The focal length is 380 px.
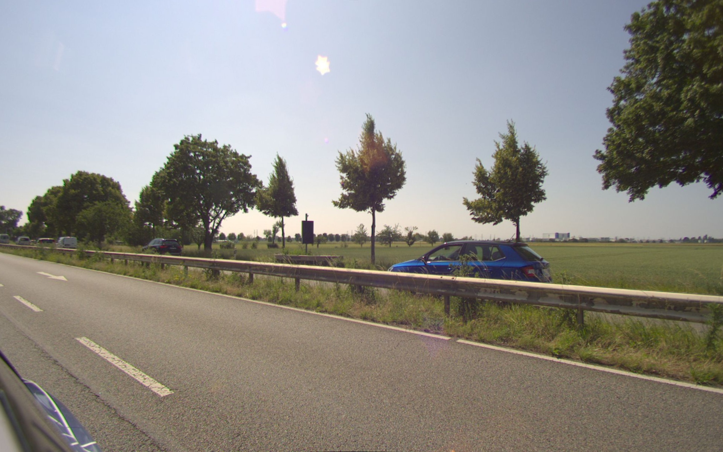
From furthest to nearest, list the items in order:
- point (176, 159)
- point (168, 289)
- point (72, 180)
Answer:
point (72, 180), point (176, 159), point (168, 289)

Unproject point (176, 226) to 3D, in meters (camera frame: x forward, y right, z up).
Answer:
(46.70, -22.26, -0.19)

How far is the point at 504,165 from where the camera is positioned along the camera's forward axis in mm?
19831

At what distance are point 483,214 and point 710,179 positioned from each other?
9.19 metres

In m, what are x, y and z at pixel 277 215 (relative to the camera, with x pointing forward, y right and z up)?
(33.63, -6.98, 0.80)

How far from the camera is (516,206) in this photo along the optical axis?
20.1 meters

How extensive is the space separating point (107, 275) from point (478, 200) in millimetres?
18350

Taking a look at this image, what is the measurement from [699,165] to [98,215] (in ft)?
236

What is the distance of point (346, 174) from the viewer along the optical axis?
87.5 ft

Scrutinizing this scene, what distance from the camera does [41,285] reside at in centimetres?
1173

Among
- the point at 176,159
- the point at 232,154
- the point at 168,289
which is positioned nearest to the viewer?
the point at 168,289

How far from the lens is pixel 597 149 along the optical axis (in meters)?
16.0

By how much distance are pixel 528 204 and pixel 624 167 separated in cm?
482

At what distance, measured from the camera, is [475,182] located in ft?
70.0

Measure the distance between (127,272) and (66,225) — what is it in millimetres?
82113

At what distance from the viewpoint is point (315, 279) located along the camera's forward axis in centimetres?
834

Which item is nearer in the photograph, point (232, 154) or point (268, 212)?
point (268, 212)

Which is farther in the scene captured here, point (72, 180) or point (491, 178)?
point (72, 180)

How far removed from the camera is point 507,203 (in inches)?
829

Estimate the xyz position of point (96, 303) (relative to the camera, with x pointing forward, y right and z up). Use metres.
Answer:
(8.27, -5.70, -1.68)

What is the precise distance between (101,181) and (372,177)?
221 ft

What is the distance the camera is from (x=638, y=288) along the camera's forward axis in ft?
15.8

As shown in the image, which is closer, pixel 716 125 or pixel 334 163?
pixel 716 125
